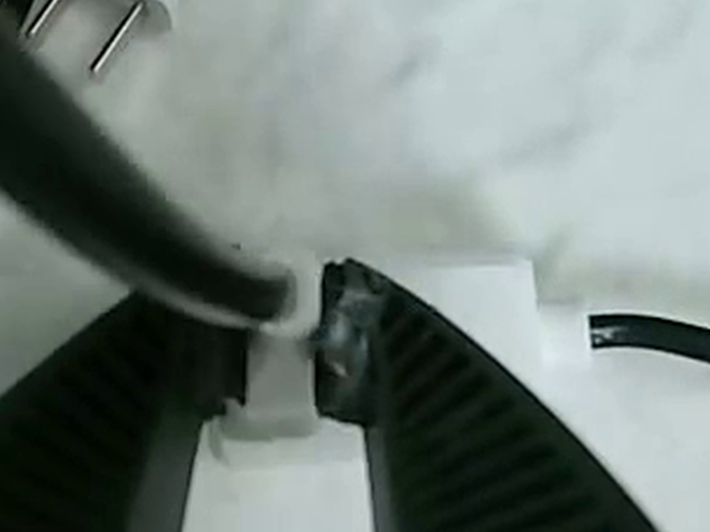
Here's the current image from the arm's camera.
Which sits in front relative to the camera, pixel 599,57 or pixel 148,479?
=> pixel 148,479
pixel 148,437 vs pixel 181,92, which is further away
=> pixel 181,92
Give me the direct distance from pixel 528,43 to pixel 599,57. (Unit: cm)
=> approx. 1.2 centimeters
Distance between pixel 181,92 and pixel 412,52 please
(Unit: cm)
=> approx. 4.1 centimeters
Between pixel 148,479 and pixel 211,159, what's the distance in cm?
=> approx. 9.0 centimeters
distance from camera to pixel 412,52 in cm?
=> approx. 18.2 centimeters
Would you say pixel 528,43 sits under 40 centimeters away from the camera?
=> yes
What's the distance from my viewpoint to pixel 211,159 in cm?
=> approx. 18.2 centimeters
